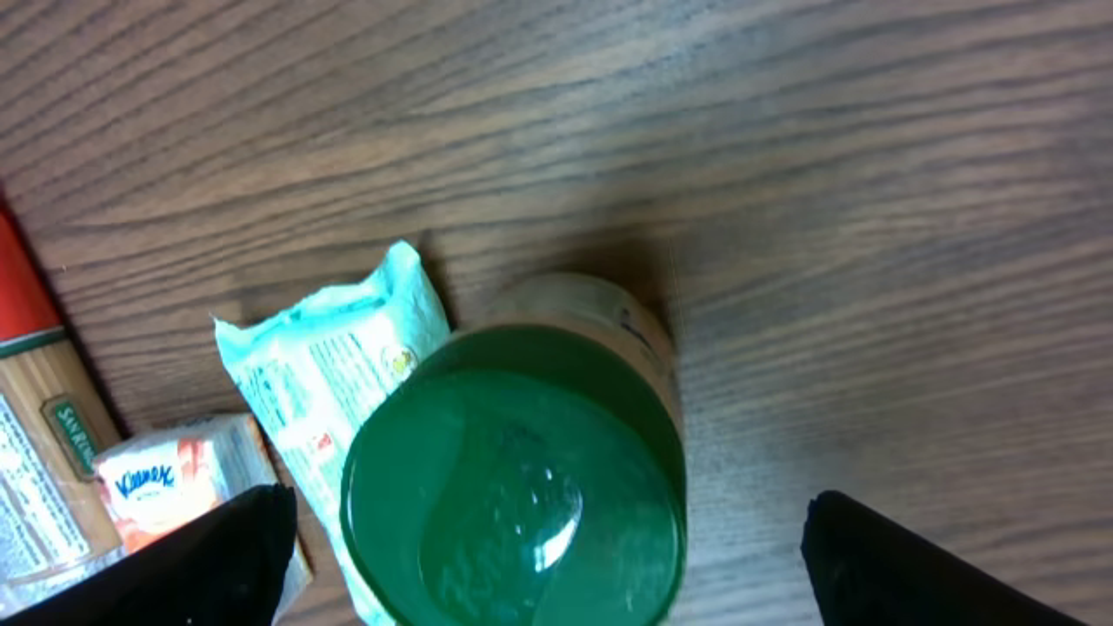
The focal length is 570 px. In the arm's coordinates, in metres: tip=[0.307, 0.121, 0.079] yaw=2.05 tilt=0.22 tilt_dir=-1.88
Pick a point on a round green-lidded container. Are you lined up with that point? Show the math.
Round green-lidded container: at (515, 520)
Spot straight below the gripper: (554, 501)
Gap right in the image ~ -0.007 m
Gap up in the image ~ -0.005 m
Image right, in the arm's axes = (cos(yaw), sin(yaw)) = (cos(2.05), sin(2.05)) = (-0.461, 0.887)
Image up, in the arm's axes = (-sin(yaw), cos(yaw)) = (-0.887, -0.461)
Move = gap right * image right + gap up * image up = -0.007 * (-0.461, 0.887) + (-0.005) * (-0.887, -0.461) = (0.008, -0.004) m
New position = tip + move = (0.307, 0.121) + (0.008, -0.004) = (0.315, 0.117) m
Length of the move = sqrt(0.008**2 + (-0.004)**2) = 0.009 m
Lined up (within 0.02 m)? 0.009 < 0.02, so yes
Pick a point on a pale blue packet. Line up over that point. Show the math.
Pale blue packet: at (319, 362)
Spot straight below the gripper: (554, 501)
Gap right in the image ~ -0.082 m
Gap up in the image ~ -0.001 m
Image right, in the arm's axes = (cos(yaw), sin(yaw)) = (cos(2.05), sin(2.05)) = (-0.461, 0.887)
Image up, in the arm's axes = (-sin(yaw), cos(yaw)) = (-0.887, -0.461)
Move = gap right * image right + gap up * image up = -0.082 * (-0.461, 0.887) + (-0.001) * (-0.887, -0.461) = (0.039, -0.072) m
New position = tip + move = (0.307, 0.121) + (0.039, -0.072) = (0.346, 0.049) m
Length of the move = sqrt(0.039**2 + (-0.072)**2) = 0.082 m
Lined up already (within 0.02 m)? 0.082 >= 0.02, so no
